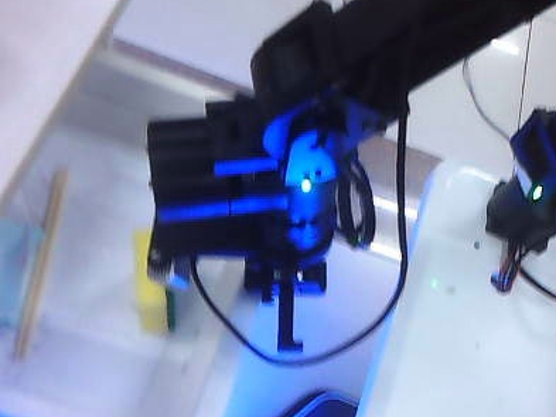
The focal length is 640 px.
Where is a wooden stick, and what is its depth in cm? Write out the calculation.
Pixel: (57, 190)
Edges: (19, 357), (63, 170)
Size in pixels = sqrt((63 - 19)^2 + (357 - 170)^2) = 192 px
Real size ≈ 19.0 cm
Distance from the camera = focal length * real size / size in pixels = 640 * 19.0 / 192 = 63.3 cm
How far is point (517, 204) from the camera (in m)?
0.52
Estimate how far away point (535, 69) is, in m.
1.75
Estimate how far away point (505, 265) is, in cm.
54.7
